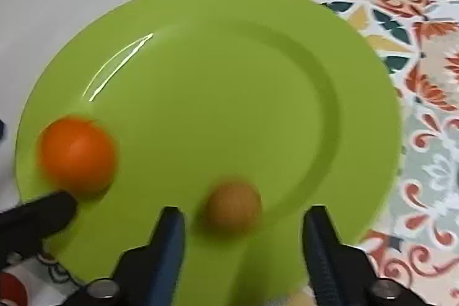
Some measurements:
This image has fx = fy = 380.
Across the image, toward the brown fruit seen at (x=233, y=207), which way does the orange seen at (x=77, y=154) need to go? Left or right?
right
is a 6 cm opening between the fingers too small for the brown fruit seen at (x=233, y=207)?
no
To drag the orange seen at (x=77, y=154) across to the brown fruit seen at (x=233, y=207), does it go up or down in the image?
down
